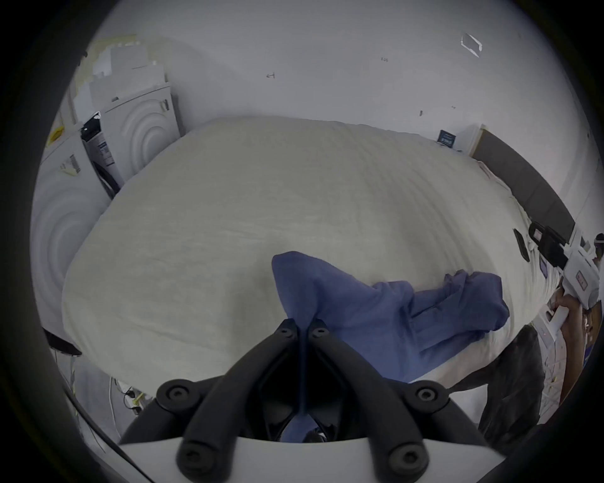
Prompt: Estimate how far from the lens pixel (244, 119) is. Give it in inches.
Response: Somewhere near 31.3 inches.

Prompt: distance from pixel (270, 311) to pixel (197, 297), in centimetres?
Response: ~11.2 centimetres

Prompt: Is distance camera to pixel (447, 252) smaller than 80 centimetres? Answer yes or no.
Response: yes

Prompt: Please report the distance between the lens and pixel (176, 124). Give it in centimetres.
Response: Maybe 75.3 centimetres.

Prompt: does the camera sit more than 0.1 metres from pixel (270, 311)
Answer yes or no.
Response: yes

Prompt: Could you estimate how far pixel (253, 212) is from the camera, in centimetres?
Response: 33.4 centimetres, roughly.

